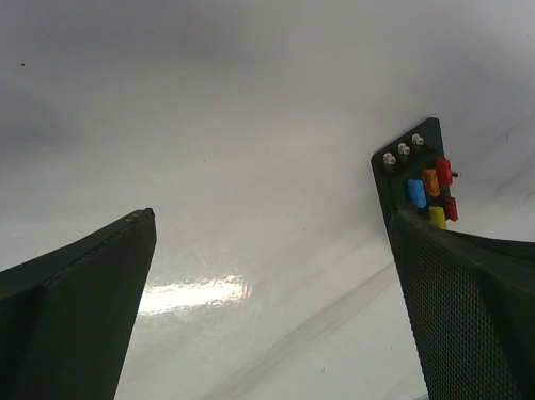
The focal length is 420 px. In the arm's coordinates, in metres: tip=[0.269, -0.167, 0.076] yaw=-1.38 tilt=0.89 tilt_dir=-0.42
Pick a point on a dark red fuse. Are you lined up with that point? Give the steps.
Dark red fuse: pixel (444, 172)
Spot straight below the gripper: (178, 179)
Offset right in the picture ~ 0.181 m
Offset up in the picture ~ -0.014 m
Picture right, in the arm's axes = (cos(yaw), sin(yaw)) = (cos(-1.38), sin(-1.38)) = (0.190, -0.982)
Picture up, in the arm's axes = (-sin(yaw), cos(yaw)) = (0.982, 0.190)
Move = offset right * picture right + offset up * picture up = 0.181 * (0.190, -0.982) + (-0.014) * (0.982, 0.190) = (0.021, -0.180) m
New position = tip + move = (0.269, -0.167) + (0.021, -0.180) = (0.290, -0.347) m
Length of the move = sqrt(0.021**2 + (-0.180)**2) = 0.181 m
Lined up (within 0.02 m)? 0.181 >= 0.02, so no
